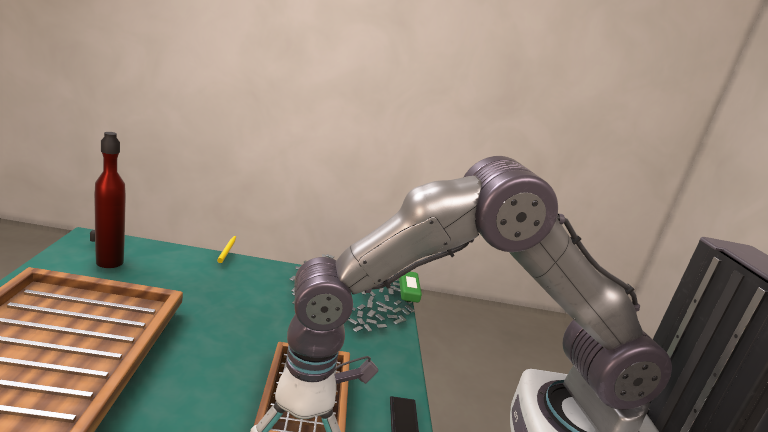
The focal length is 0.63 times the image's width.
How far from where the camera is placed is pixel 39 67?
8.207 feet

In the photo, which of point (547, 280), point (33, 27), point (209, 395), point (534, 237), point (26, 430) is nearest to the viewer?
point (534, 237)

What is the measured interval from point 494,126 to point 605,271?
7.145 ft

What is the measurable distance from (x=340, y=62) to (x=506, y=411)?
1848mm

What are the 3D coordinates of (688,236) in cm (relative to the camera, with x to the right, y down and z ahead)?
(167.1, 11.3, 270.2)

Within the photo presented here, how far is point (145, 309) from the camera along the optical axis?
3.514ft

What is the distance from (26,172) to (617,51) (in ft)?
10.591

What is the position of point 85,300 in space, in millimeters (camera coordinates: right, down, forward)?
(-642, 182, 1058)

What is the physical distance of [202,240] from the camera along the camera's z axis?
287.1 centimetres

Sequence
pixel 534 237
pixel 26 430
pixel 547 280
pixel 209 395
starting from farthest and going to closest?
pixel 209 395 > pixel 26 430 > pixel 547 280 > pixel 534 237

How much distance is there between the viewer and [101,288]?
110.6 cm

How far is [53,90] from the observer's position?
2.544 m

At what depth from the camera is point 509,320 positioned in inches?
113.68

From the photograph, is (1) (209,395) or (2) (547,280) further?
(1) (209,395)

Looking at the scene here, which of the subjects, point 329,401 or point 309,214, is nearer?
point 329,401

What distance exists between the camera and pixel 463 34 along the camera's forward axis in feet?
8.182

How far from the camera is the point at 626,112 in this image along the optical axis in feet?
8.723

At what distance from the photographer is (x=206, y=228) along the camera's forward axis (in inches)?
111.96

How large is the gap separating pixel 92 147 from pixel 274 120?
39.33 inches

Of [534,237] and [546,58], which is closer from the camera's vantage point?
[534,237]

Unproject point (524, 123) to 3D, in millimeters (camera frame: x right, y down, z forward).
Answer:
(761, -501, 2667)

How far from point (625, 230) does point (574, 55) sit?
108.3 centimetres

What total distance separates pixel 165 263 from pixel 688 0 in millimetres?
2683
